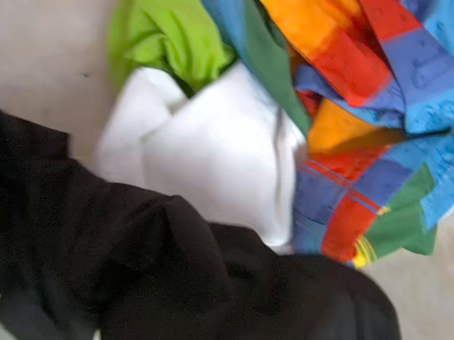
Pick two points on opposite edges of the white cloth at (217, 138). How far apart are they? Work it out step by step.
Actual size: about 13.9 cm
Edge pixels: (118, 97), (295, 171)
Size in pixels = sqrt((295 - 118)^2 + (171 - 97)^2) = 192 px
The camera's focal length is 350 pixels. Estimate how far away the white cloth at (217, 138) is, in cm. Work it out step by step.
Depth = focal length * actual size / size in pixels = 350 * 13.9 / 192 = 25.3 cm
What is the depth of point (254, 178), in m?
0.260
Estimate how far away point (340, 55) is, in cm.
28.2
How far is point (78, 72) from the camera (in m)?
0.298
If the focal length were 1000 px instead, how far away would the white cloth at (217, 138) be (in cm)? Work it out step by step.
Depth = focal length * actual size / size in pixels = 1000 * 13.9 / 192 = 72.4 cm
